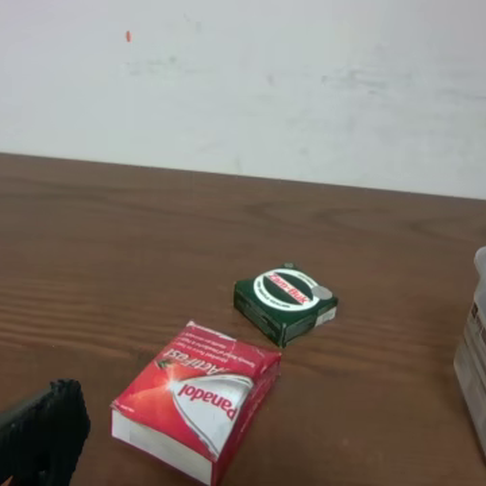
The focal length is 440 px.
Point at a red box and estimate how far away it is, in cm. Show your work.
Position in the image: (186, 407)
Endpoints: (159, 458), (223, 335)
Apparent size = √((223 − 159)² + (458 − 335)²) = 139 px
True size ≈ 8.2 cm
Depth = focal length × true size / apparent size = 440 × 8.2 / 139 = 26.0 cm
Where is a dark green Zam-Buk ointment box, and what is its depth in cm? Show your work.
Position in the image: (285, 303)
Endpoints: (258, 276), (313, 327)
Apparent size = √((313 − 258)² + (327 − 276)²) = 75 px
True size ≈ 6.2 cm
Depth = focal length × true size / apparent size = 440 × 6.2 / 75 = 36.4 cm
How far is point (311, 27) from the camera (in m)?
0.519
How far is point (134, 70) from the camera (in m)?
0.551
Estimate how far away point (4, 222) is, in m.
0.462
